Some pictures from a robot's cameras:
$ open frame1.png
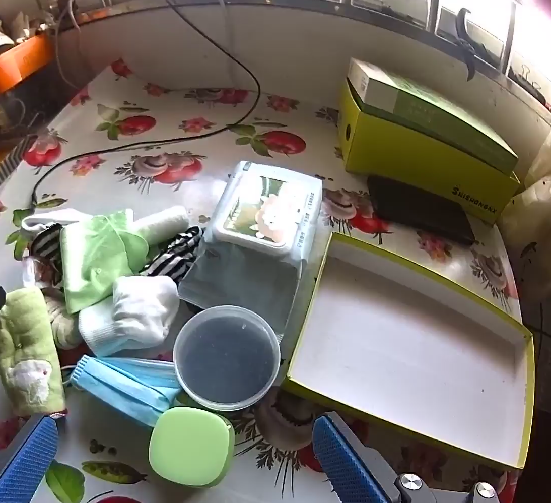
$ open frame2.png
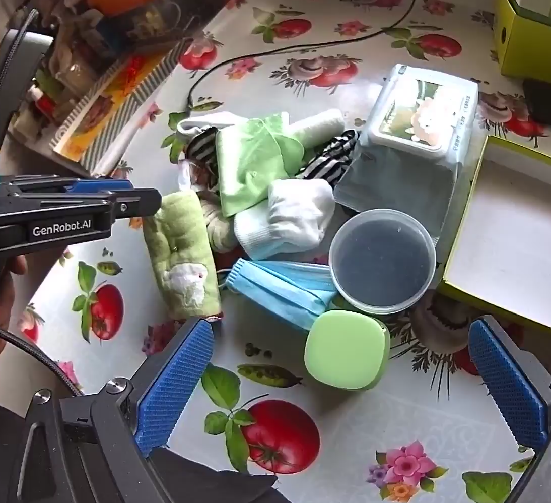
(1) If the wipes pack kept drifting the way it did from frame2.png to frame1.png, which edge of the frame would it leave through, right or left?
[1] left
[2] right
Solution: [1]
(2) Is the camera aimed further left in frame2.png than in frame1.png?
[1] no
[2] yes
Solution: [2]
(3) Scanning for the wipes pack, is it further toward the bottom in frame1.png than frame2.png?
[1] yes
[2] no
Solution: [1]
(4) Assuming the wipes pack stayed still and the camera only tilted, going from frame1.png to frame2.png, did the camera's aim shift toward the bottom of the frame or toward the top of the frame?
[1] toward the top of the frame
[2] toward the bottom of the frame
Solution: [2]
